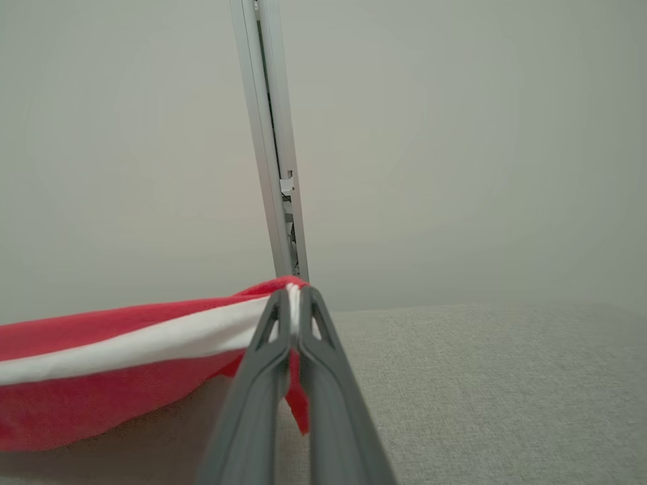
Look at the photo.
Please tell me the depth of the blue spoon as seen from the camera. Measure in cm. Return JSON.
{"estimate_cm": null}
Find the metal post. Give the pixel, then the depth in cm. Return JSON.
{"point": [271, 154], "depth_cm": 61.1}
